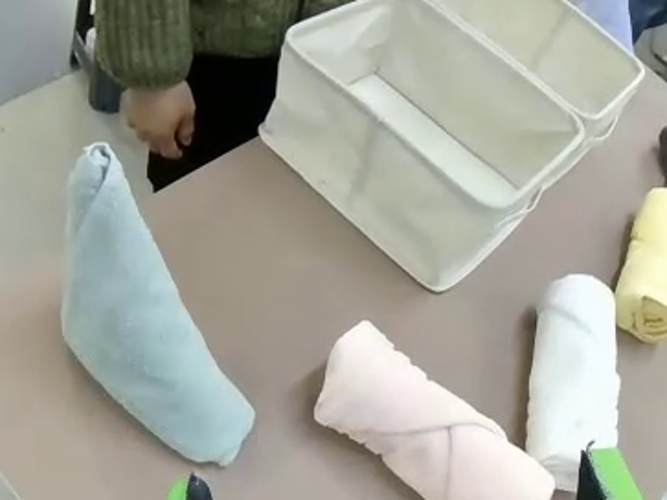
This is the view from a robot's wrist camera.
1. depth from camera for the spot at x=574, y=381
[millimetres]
612 mm.
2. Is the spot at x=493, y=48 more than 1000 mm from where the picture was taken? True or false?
False.
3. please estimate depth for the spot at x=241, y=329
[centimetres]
62 cm.
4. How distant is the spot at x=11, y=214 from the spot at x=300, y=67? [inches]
48 in.
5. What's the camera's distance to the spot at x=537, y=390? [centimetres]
63 cm.
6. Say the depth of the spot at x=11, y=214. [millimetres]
1556 mm.
